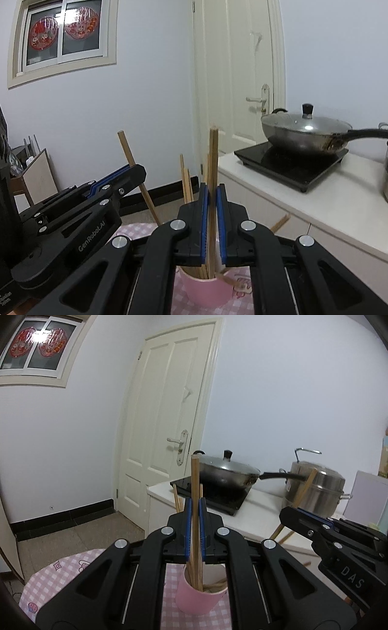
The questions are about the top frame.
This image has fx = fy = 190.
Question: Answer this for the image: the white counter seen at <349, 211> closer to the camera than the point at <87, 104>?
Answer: yes

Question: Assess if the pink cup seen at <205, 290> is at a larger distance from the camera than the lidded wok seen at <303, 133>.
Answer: no

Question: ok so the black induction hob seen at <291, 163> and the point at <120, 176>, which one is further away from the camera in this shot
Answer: The black induction hob seen at <291, 163> sits farther back.

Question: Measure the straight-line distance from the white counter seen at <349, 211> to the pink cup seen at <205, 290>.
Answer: Around 0.345 m.

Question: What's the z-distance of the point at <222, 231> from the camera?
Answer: Maybe 0.081 m.

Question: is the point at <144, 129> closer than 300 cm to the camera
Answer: yes

